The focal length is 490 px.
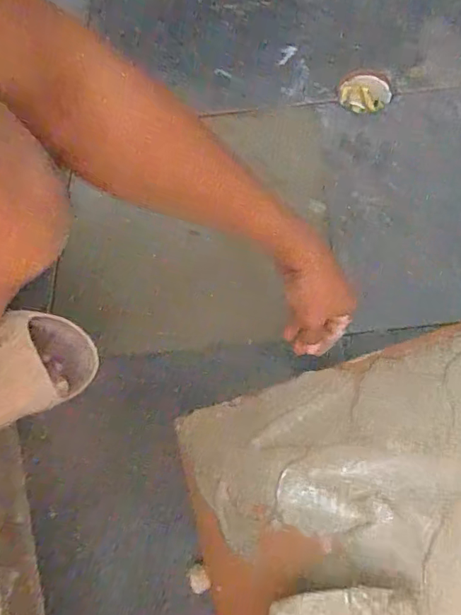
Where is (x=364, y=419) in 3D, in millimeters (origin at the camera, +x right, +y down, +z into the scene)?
(144, 116, 508)

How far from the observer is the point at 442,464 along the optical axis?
0.48 meters

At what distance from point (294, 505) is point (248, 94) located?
1.917 ft

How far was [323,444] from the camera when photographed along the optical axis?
1.679 ft

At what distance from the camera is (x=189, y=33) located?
607 millimetres

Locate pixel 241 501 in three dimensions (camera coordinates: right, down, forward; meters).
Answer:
(0.018, 0.202, 0.540)

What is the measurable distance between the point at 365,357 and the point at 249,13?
47.3cm

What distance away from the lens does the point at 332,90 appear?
74.6 centimetres

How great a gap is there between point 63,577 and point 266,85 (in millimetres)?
683

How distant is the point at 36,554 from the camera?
0.54 m

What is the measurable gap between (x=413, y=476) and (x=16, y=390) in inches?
15.78

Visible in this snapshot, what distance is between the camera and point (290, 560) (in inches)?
20.23

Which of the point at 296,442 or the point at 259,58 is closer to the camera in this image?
the point at 296,442

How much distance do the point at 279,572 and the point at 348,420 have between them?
167 mm

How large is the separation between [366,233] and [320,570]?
42.0 centimetres

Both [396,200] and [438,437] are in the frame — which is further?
[396,200]

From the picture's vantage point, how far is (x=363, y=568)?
0.48 meters

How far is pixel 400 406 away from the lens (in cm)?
50.2

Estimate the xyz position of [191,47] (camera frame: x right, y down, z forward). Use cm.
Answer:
(-4.7, -34.9, 65.2)

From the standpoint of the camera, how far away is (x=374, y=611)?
1.409 feet

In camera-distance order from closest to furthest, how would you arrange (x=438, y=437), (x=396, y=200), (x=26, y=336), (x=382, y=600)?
(x=382, y=600)
(x=438, y=437)
(x=26, y=336)
(x=396, y=200)

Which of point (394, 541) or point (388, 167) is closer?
point (394, 541)

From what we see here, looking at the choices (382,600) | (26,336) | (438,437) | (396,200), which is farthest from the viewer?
(396,200)
